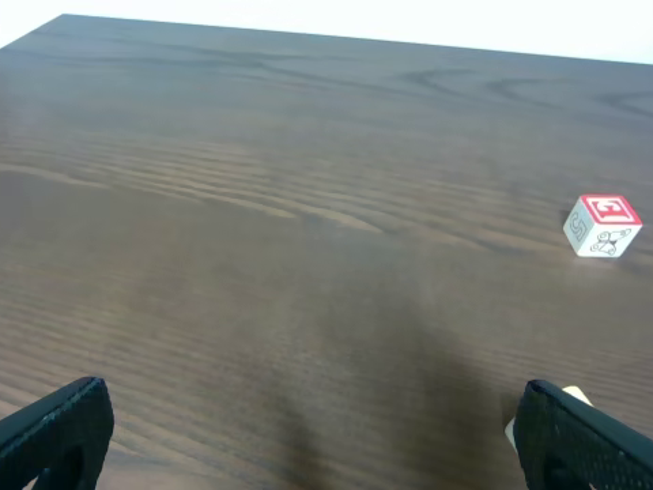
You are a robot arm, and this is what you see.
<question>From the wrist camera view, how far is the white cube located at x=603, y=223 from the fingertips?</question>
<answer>10.7 in</answer>
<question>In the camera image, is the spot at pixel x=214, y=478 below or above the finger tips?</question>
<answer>below</answer>
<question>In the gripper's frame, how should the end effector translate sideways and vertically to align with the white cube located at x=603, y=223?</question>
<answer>7.5 in to the right, then 1.6 in down</answer>
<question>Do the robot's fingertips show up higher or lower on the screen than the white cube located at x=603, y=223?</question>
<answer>lower</answer>
